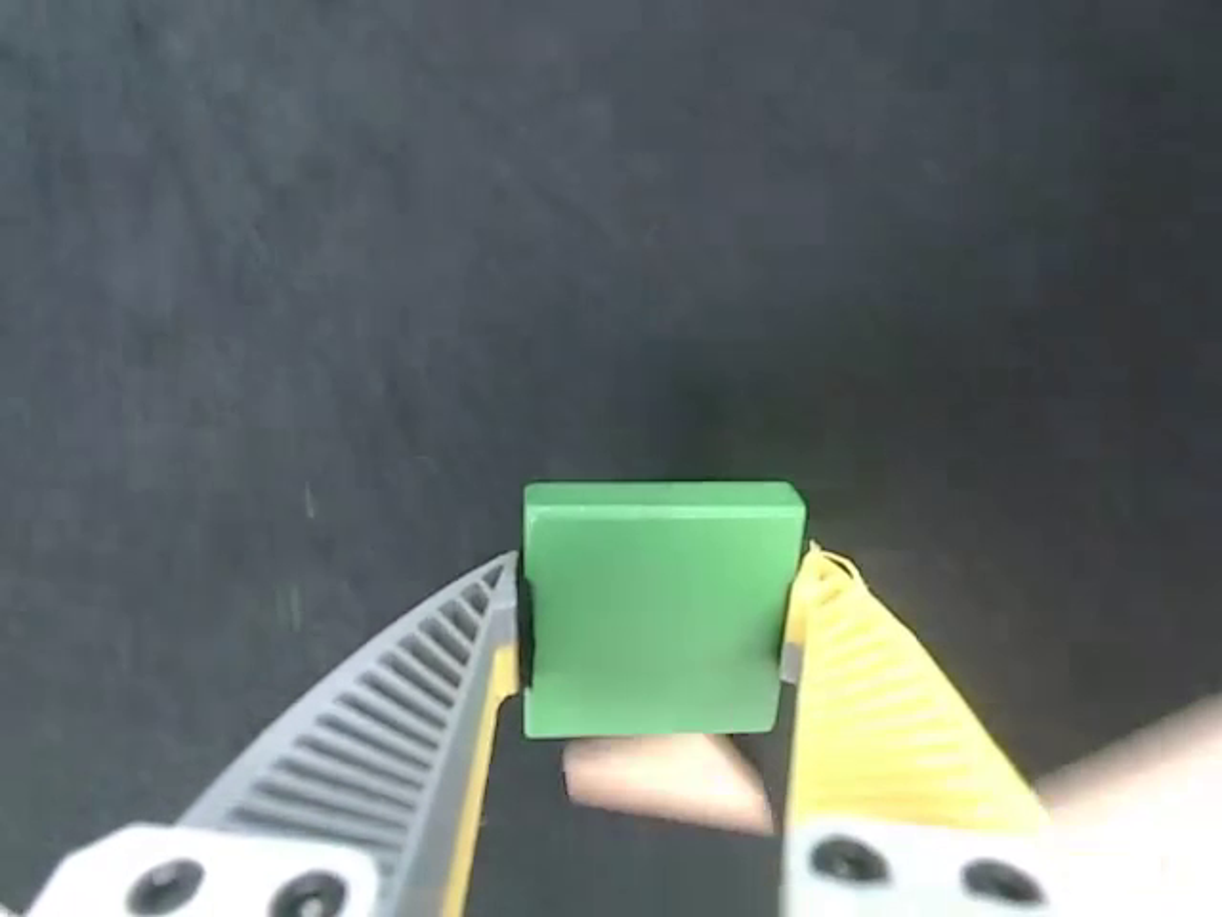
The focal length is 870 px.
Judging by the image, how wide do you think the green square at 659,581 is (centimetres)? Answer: 3.6 centimetres wide.
